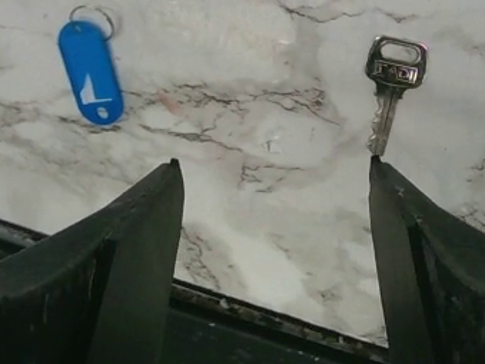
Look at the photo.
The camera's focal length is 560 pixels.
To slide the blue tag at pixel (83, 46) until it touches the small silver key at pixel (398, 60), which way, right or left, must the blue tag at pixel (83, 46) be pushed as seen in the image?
right
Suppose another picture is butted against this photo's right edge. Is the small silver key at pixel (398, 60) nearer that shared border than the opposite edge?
yes
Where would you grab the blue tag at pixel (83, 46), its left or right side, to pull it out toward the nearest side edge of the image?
left
